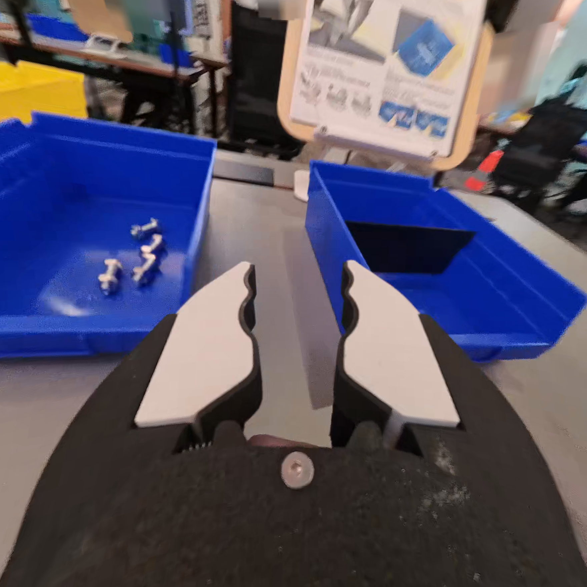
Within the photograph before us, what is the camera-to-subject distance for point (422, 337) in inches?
3.23

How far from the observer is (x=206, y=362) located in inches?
2.99

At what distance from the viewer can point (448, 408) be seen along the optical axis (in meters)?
0.064

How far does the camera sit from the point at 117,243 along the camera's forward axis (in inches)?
12.99

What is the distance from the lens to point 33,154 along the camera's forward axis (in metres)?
0.325

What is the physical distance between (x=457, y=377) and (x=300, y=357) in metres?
0.196

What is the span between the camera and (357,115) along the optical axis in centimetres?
42.3

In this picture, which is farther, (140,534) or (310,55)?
(310,55)

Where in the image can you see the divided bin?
(501,310)

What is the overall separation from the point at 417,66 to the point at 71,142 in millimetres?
520

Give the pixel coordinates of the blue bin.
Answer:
(203, 185)

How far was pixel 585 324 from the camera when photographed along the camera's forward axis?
0.377m

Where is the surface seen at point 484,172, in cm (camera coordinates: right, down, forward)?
(119.2, -75.8, 160.7)

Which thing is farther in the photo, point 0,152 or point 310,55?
point 310,55

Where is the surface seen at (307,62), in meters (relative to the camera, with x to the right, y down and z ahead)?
(0.022, -0.356, 0.400)

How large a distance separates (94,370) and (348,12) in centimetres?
56.9

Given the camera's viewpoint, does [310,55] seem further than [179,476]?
Yes

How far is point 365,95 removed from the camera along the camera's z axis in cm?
41.7

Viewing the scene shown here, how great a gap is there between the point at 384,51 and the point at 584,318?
51.0 cm
